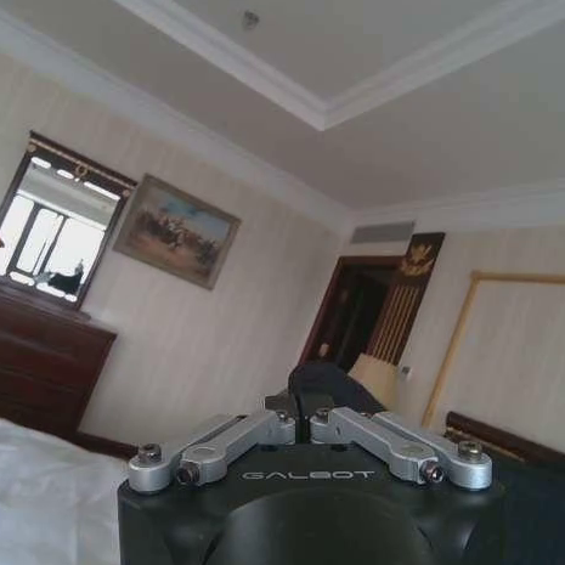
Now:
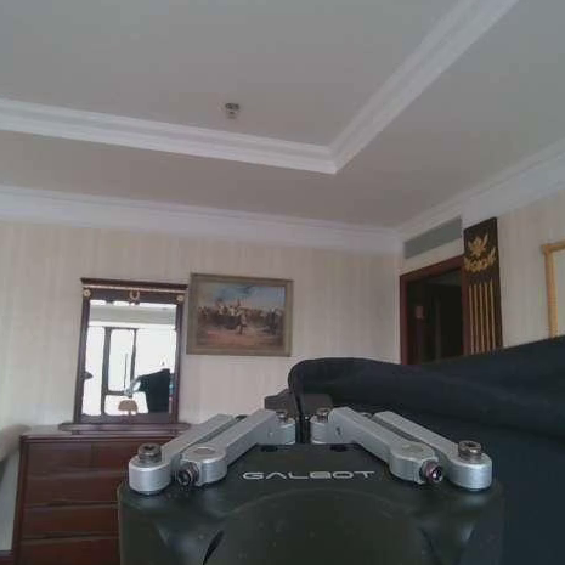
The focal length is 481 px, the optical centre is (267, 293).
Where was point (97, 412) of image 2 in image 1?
[0, 274]
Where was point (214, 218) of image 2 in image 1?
[189, 129]
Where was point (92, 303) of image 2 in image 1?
[35, 161]
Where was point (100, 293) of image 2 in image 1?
[45, 154]
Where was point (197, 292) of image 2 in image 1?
[145, 194]
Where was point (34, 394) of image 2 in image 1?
out of view
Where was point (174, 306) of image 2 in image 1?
[117, 198]
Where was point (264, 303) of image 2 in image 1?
[206, 230]
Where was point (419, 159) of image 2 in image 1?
[402, 150]
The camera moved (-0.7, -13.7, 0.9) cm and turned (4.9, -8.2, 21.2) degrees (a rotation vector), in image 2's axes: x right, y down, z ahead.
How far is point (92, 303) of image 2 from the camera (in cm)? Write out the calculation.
Match in image 1: (35, 161)
Lens distortion: small
With the camera's turn undone = (35, 161) rotated by (-4.9, 8.2, -21.2) degrees = (94, 283)
Parallax in y = 283 - 303 = -20 px
Pixels from centre = 283 - 293 = -10 px
Depth = (focal length * move down - pixels from centre * move ahead) / parallax = (481 * (-13.7) - (-10) * 0.9) / (-20) = (-6589.7 - (-9)) / (-20) = -6580.7 / (-20) = 329.0 cm
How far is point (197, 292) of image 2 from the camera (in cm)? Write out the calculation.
Match in image 1: (145, 194)
Lens distortion: small
With the camera's turn undone = (145, 194) rotated by (-4.9, 8.2, -21.2) degrees = (197, 274)
Parallax in y = 274 - 292 = -18 px
Pixels from centre = 274 - 293 = -19 px
Depth = (focal length * move down - pixels from centre * move ahead) / parallax = (481 * (-13.7) - (-19) * 0.9) / (-18) = (-6589.7 - (-17.1)) / (-18) = -6572.6 / (-18) = 365.1 cm
